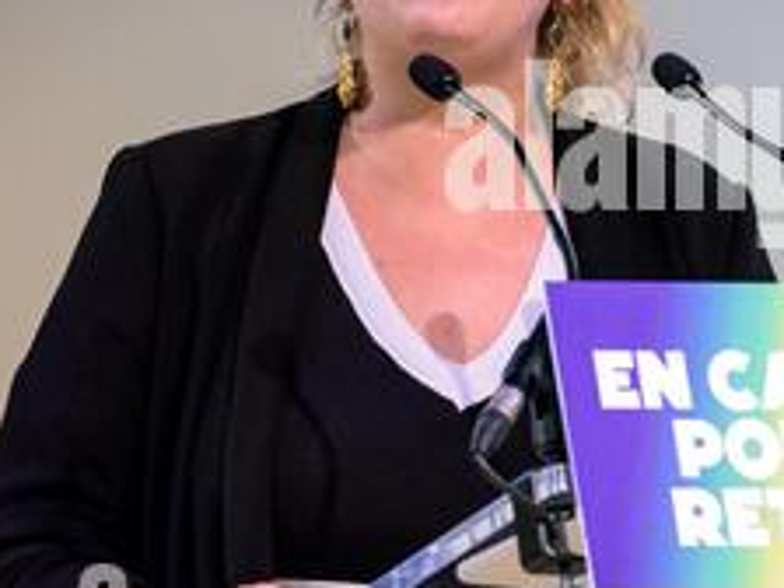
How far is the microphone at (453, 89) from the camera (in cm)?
492.6
